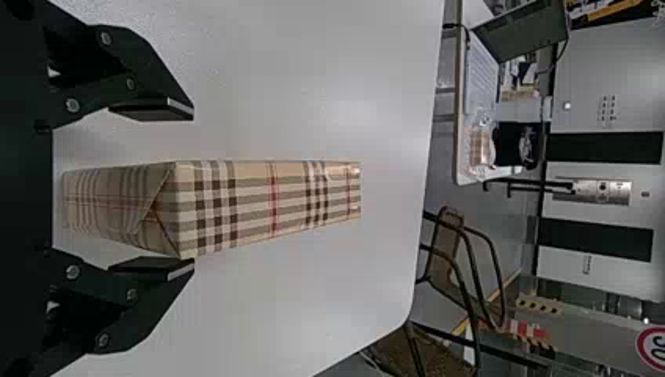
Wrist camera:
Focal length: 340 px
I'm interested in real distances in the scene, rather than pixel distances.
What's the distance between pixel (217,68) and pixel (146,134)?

Approximately 6.3cm.

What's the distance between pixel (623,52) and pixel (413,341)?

Approximately 991.0cm.

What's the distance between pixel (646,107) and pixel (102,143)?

Approximately 1031.8cm.

